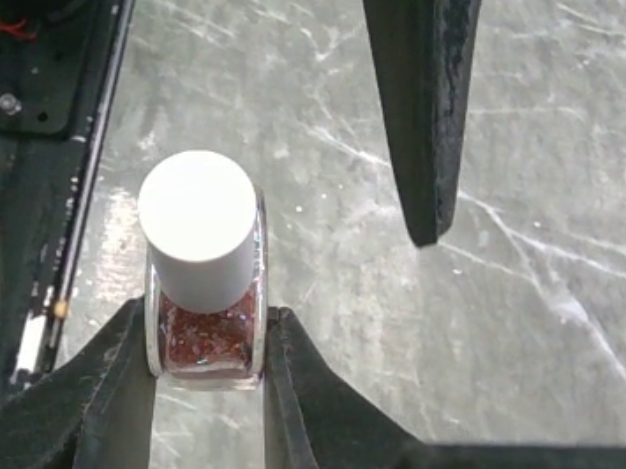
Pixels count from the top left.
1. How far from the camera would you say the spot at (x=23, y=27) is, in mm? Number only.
440
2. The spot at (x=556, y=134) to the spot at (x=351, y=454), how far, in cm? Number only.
38.6
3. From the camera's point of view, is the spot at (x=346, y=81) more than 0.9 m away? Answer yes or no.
No.
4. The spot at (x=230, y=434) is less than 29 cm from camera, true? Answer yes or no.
No.
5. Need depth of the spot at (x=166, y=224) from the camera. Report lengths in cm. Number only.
9.8
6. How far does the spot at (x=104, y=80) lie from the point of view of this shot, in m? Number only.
0.448
